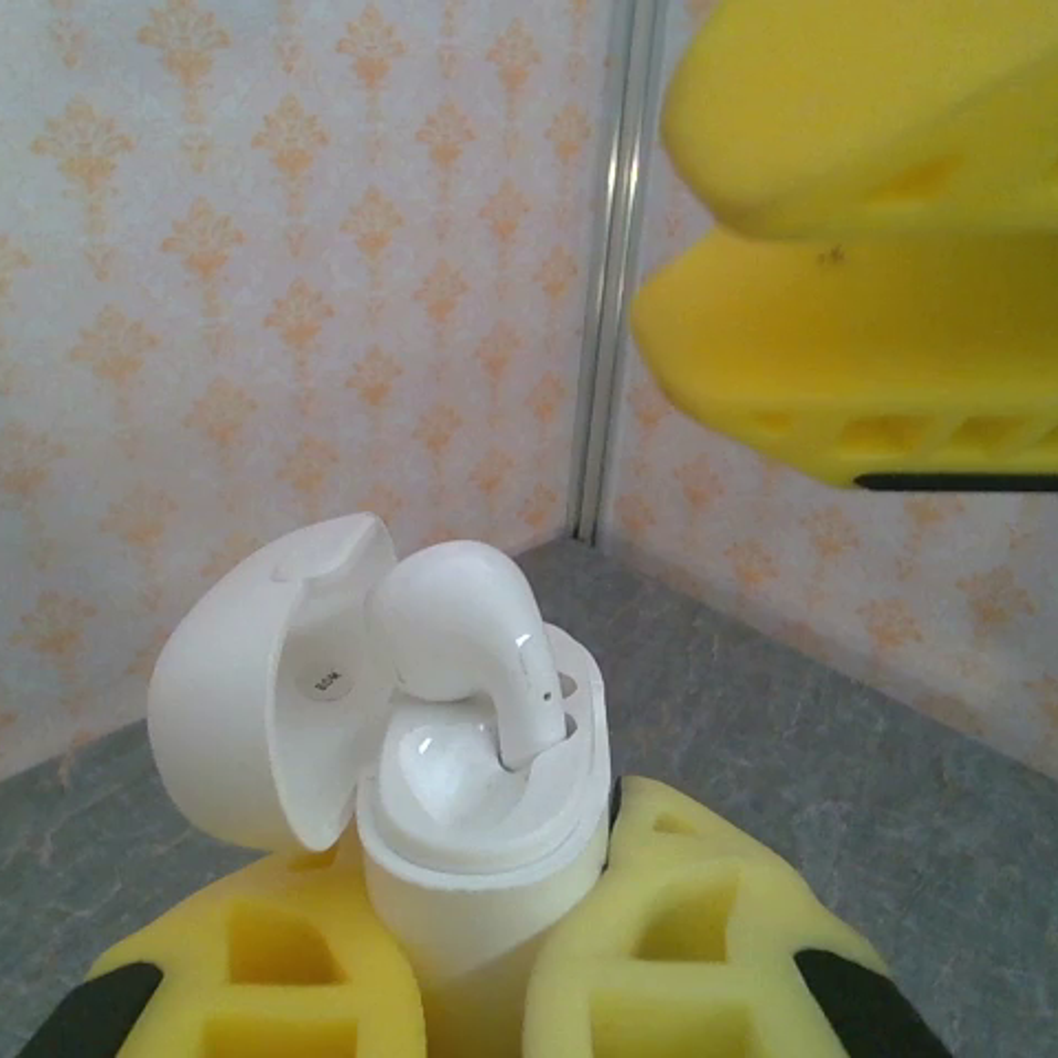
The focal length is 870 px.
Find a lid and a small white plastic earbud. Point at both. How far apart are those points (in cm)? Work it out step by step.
Lid: pixel (272, 693), depth ≈ 6.3 cm
Small white plastic earbud: pixel (459, 622), depth ≈ 7.4 cm
Difference in the image plane ≈ 1.4 cm
Depth difference = 7.4 − 6.3 = 1.1 cm
Straight-line distance = √(difference in the image plane² + depth difference²) = √(1.4² + 1.1²) = 1.8 cm
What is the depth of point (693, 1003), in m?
0.056
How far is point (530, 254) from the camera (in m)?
0.796
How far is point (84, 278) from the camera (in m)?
0.541
